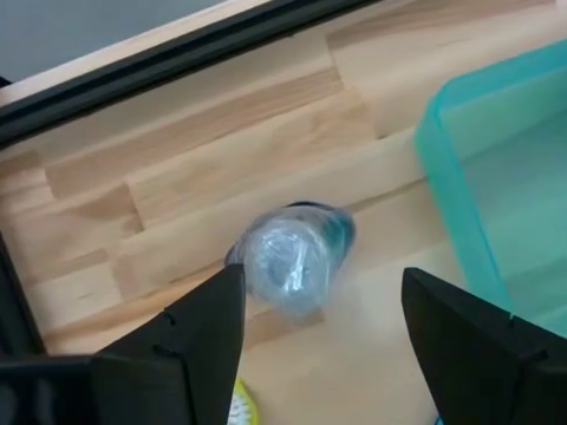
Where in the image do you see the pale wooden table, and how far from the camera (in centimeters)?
(184,177), 28.7 centimeters

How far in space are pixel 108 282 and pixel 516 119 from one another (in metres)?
0.330

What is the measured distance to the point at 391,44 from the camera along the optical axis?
0.934 ft

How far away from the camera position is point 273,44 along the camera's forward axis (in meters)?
0.286

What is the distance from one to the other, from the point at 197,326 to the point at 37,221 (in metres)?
0.278

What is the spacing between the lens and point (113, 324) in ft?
0.942

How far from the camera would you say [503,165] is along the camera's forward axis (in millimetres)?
281

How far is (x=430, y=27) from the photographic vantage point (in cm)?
28.4

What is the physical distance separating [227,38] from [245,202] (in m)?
0.119

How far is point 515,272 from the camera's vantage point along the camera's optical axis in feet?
0.914

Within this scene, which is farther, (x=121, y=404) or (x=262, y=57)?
(x=262, y=57)

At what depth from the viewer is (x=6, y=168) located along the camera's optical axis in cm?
29.1

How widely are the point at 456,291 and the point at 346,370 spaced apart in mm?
218

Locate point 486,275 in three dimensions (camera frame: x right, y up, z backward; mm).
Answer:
(128, -40, -237)

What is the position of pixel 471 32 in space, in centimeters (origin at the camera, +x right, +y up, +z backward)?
(14.2, 13.6, -28.3)

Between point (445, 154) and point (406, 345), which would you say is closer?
point (445, 154)

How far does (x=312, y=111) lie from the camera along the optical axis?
28.5 centimetres

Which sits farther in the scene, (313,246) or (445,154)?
(445,154)
